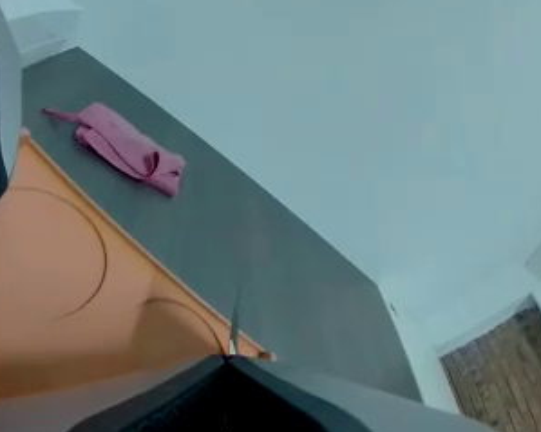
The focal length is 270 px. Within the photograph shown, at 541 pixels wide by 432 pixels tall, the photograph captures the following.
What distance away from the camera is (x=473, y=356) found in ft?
4.04

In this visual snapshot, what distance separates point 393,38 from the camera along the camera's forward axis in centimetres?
47.3

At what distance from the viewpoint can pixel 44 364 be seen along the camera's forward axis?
82 millimetres

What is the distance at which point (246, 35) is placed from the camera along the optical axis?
43.9 cm

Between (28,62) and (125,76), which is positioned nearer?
(28,62)

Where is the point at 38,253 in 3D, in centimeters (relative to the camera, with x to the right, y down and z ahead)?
(-11.6, 1.8, 10.8)

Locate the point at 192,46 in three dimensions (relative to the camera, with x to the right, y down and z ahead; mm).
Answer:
(-132, -308, 434)

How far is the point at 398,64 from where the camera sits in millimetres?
507

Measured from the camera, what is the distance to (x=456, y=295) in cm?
121.7

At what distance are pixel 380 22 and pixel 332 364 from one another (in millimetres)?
619

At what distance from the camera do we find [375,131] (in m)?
0.60

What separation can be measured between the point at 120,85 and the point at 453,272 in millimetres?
1313

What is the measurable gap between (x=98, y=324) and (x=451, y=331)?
1.64 metres

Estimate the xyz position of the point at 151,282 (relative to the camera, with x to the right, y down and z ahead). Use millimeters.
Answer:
(-73, 41, 154)

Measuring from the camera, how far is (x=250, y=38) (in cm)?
44.5

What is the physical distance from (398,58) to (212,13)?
0.37 metres

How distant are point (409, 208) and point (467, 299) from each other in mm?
899

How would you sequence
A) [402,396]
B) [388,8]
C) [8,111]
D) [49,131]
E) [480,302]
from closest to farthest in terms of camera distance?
[8,111], [49,131], [388,8], [402,396], [480,302]

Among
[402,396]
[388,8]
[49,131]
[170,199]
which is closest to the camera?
[49,131]

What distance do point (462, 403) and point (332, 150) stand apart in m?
1.52

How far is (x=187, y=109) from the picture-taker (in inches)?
19.78

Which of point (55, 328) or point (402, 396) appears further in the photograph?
point (402, 396)

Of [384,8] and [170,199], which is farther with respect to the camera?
[384,8]
